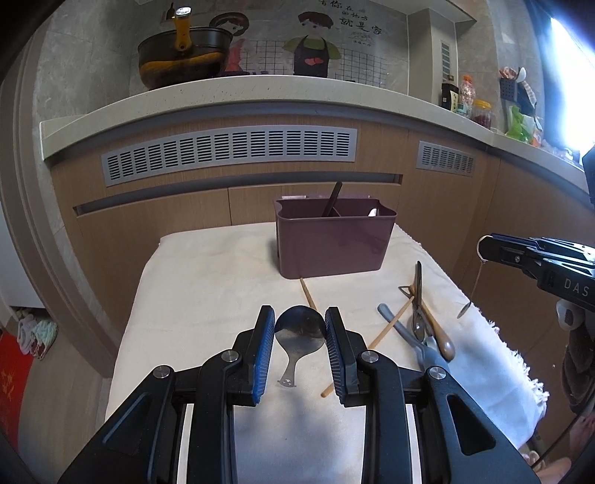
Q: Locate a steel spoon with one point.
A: (299, 332)
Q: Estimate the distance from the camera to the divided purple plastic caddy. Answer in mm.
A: 334
